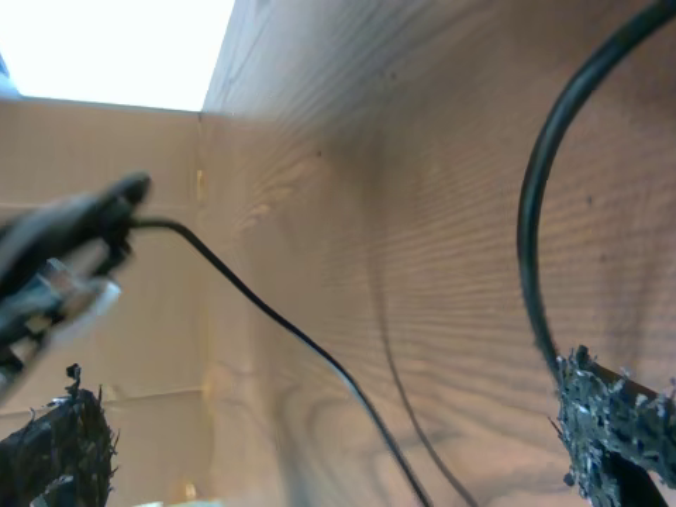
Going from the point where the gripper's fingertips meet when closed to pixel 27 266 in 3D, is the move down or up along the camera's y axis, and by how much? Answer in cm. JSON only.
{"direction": "up", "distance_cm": 2.9}

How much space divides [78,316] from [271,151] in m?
0.337

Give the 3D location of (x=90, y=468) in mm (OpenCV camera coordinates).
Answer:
(-50, 43, 89)

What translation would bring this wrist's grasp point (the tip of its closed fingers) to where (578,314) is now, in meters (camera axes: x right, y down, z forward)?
(0.087, -0.013, 0.065)

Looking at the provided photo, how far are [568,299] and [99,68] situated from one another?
897 millimetres

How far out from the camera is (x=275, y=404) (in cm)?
49.4

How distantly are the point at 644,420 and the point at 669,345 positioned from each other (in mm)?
73

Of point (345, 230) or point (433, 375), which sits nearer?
point (433, 375)

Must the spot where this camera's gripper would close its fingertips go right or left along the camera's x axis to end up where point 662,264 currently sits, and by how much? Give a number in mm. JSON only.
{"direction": "right", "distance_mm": 98}

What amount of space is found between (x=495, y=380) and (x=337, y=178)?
19.1cm

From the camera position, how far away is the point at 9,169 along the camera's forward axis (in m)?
0.825

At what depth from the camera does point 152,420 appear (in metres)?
0.878

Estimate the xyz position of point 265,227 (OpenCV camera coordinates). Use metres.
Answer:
(-0.083, -0.030, 0.518)

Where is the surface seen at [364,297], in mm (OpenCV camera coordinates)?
(17, 29, 303)

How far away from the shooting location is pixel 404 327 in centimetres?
25.8

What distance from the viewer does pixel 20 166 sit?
834 millimetres

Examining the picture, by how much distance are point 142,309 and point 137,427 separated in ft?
0.747

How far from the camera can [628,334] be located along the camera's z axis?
14.3 centimetres

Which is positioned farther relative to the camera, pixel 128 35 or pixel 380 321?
pixel 128 35

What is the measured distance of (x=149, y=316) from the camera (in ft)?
2.950

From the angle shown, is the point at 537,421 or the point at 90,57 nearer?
the point at 537,421

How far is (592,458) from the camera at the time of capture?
7.9 centimetres

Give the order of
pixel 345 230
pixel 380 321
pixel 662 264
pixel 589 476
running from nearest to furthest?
1. pixel 589 476
2. pixel 662 264
3. pixel 380 321
4. pixel 345 230

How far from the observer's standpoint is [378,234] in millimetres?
283

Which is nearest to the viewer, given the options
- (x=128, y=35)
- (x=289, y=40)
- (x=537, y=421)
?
(x=537, y=421)

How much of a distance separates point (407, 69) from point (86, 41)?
70.3 centimetres

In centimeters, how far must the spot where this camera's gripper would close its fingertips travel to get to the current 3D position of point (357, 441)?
24.1
